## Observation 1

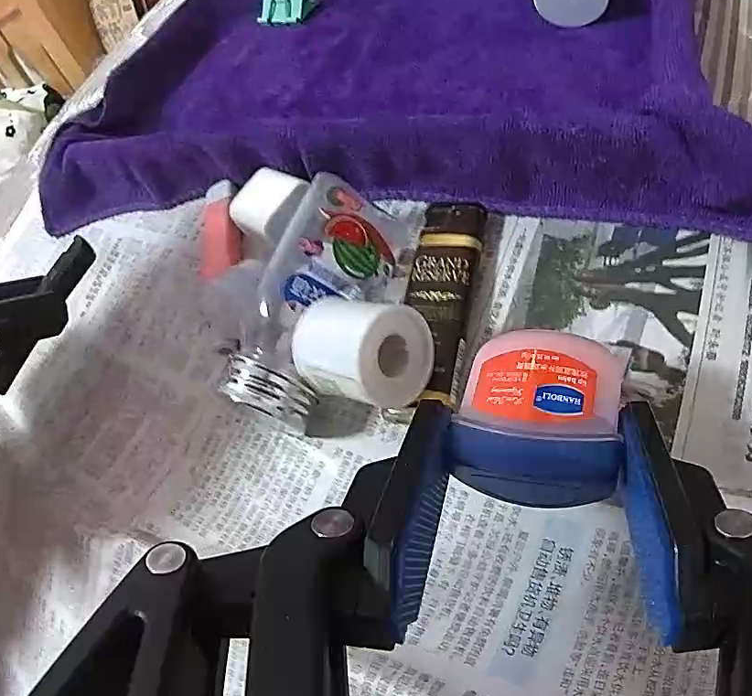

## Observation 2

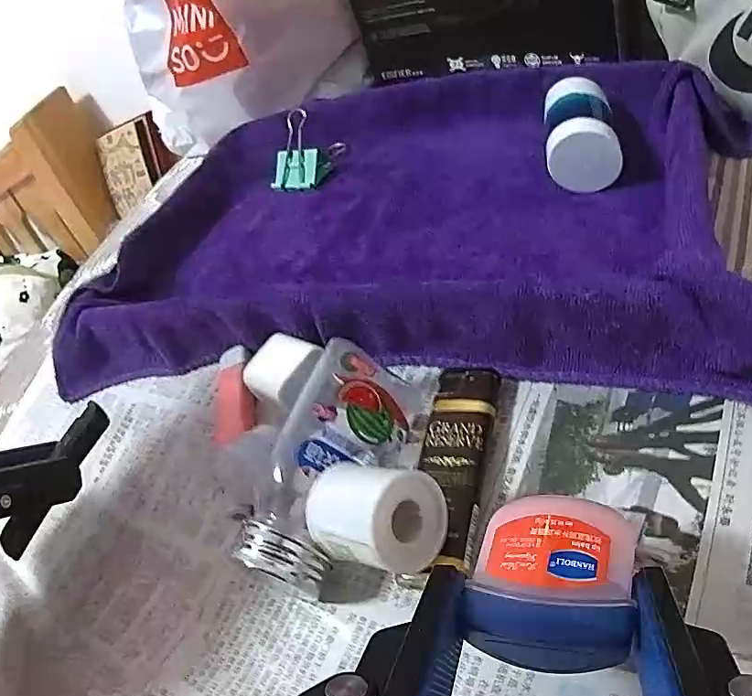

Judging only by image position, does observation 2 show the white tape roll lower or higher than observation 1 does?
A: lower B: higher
A: lower
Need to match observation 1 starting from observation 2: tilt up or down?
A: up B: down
B: down
